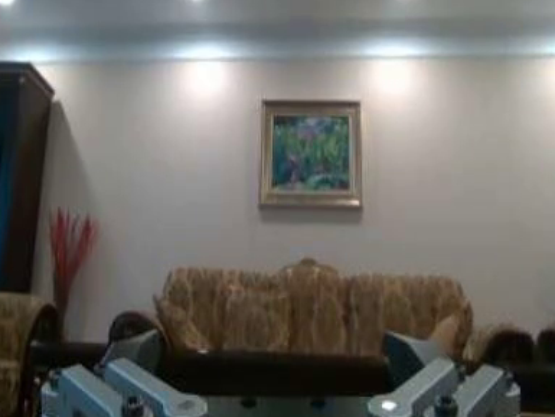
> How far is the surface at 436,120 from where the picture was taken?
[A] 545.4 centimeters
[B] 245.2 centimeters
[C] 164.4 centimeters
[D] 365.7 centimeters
D
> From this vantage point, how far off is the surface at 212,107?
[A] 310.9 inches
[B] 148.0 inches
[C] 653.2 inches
B
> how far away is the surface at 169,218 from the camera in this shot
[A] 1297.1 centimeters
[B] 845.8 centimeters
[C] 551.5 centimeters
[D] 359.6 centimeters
D
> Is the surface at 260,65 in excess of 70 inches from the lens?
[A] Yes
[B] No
A
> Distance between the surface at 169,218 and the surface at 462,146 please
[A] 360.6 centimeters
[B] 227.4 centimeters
B
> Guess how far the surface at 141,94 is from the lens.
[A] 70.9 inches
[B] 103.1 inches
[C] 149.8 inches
C
